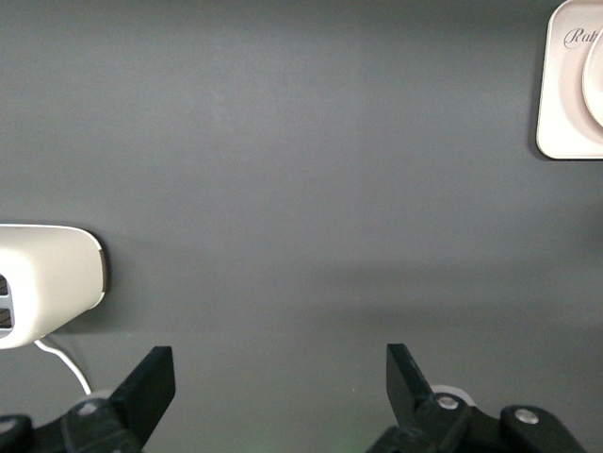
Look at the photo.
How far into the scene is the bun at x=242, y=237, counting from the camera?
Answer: No bun in view, so I can't say.
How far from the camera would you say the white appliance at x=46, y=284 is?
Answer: The white appliance at x=46, y=284 has a depth from the camera of 446 millimeters.
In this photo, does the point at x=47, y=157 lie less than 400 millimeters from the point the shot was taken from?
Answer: No.
